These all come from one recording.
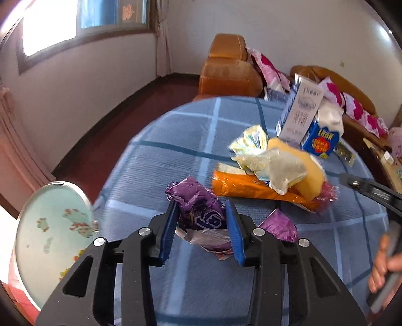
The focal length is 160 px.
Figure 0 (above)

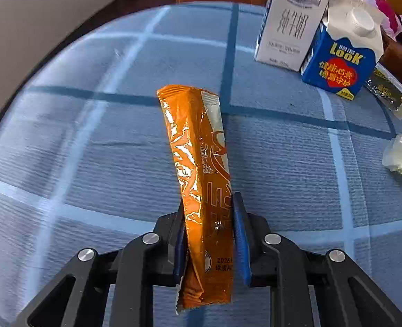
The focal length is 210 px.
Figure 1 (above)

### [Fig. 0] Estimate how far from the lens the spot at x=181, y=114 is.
29.5 cm from the camera.

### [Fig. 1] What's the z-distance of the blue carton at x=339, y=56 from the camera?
16.3 cm.

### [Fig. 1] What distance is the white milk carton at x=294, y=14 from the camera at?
I'd say 15.6 cm.

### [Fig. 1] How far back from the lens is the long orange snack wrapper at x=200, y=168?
The camera is 11.3 cm from the long orange snack wrapper at x=200, y=168.

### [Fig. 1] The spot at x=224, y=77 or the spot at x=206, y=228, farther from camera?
The spot at x=224, y=77 sits farther back.

